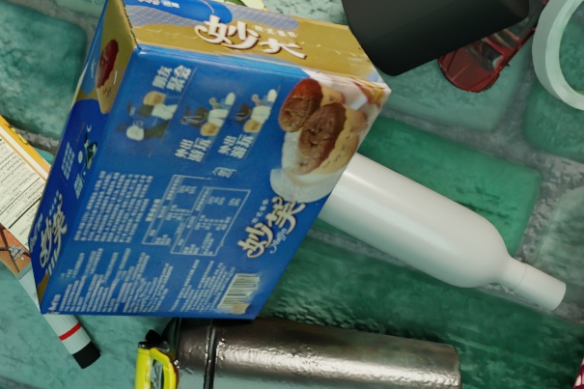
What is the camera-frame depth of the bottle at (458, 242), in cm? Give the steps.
Opposite edges: (335, 185), (563, 298)
Actual size parallel to the image plane ~ 17.4 cm
Size in pixels = sqrt((563 - 335)**2 + (298 - 185)**2) = 254 px
Focal length ~ 890 px
Depth = focal length * actual size / size in pixels = 890 * 17.4 / 254 = 61.0 cm
